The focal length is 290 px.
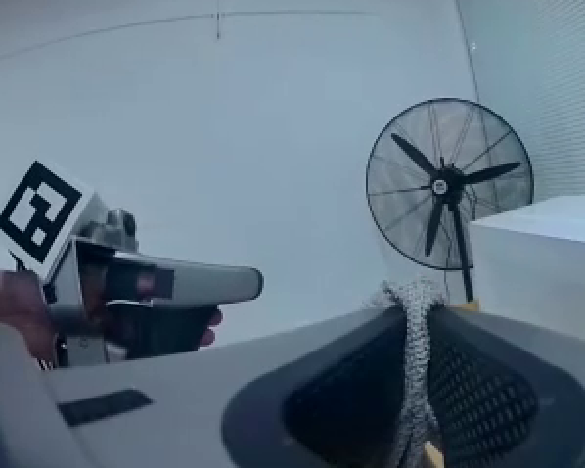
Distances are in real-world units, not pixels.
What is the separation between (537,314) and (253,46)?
168.2cm

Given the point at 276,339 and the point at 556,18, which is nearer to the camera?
the point at 276,339

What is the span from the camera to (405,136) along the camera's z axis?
3.937ft

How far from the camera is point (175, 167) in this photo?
5.083ft

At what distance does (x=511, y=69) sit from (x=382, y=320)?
1.47 m

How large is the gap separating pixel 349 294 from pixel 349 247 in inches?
9.99

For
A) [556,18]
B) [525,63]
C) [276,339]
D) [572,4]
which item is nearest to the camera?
[276,339]

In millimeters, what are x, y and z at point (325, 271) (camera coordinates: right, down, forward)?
(167, 196, 1602)

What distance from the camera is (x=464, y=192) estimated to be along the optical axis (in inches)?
44.33

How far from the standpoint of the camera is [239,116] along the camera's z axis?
150.6 cm

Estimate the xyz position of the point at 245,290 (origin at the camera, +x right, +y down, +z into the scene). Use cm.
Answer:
(-3.5, 4.2, 23.7)

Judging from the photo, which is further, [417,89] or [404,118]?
[417,89]

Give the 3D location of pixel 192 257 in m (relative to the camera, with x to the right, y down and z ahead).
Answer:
(-0.500, 0.123, 1.605)

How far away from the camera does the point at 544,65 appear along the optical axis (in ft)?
2.45

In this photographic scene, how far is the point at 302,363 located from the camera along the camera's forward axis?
0.257ft

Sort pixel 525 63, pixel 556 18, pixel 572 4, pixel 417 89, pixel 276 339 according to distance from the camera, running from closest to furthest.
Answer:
1. pixel 276 339
2. pixel 572 4
3. pixel 556 18
4. pixel 525 63
5. pixel 417 89

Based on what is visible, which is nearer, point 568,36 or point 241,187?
point 568,36

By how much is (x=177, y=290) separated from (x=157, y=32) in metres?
1.79

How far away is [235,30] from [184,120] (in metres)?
0.55

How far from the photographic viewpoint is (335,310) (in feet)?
5.33

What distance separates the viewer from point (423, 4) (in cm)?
135.6

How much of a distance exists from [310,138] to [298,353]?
1518 millimetres

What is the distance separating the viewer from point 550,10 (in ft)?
2.03
